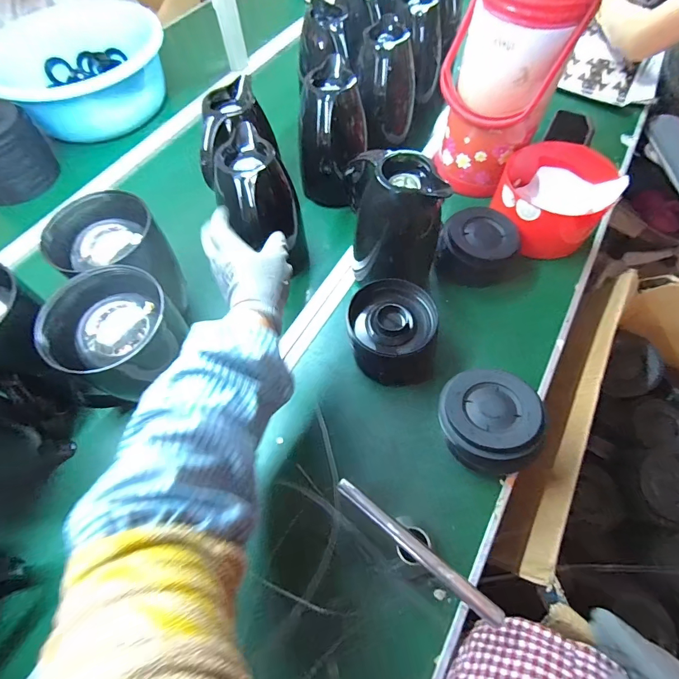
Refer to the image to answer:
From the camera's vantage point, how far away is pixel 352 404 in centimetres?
54.8

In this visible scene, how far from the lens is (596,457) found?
2.210ft

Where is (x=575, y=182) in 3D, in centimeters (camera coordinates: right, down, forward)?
(41.1, -27.4, 66.1)

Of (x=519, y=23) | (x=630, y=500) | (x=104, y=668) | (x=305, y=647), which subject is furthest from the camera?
(x=630, y=500)

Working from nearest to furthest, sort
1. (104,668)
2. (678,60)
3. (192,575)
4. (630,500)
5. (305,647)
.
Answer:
(104,668) → (192,575) → (305,647) → (630,500) → (678,60)

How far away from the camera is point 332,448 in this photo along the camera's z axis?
0.52m

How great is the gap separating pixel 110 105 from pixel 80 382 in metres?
0.71

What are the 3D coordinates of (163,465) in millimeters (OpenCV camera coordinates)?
(-128, 91, 275)

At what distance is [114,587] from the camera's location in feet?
0.71

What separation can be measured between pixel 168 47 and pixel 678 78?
47.89 inches

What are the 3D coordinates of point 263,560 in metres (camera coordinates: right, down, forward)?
(-0.091, 0.262, 0.450)

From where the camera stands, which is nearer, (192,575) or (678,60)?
(192,575)

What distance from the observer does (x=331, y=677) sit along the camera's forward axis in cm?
40.3

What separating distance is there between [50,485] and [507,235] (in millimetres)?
747

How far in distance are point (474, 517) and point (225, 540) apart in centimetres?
32.3

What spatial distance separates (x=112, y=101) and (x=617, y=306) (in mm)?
1116

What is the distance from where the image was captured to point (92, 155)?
2.875 ft

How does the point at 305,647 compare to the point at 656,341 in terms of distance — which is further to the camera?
the point at 656,341

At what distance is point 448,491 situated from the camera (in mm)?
490

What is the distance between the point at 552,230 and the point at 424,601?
1.931ft

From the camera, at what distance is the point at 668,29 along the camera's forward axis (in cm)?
80.5

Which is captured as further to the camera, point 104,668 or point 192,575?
point 192,575

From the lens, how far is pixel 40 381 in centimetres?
47.5
